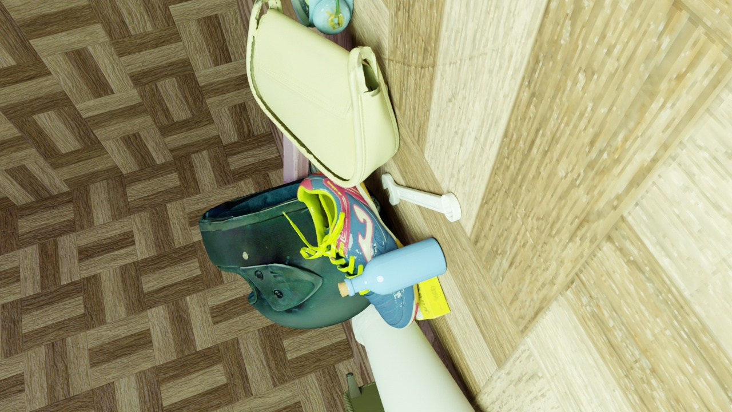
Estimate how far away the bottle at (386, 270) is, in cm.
64.0
